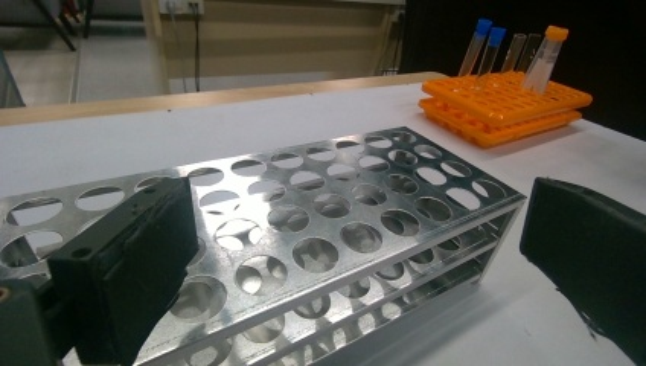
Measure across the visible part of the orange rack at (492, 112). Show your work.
Physical span ≈ 24.6 cm
Edges: (426, 116), (592, 100)
Span in the image = sqrt((592 - 426)^2 + (116 - 100)^2) = 167 px
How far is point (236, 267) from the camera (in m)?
0.126
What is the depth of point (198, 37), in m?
1.439
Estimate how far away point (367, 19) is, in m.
1.747
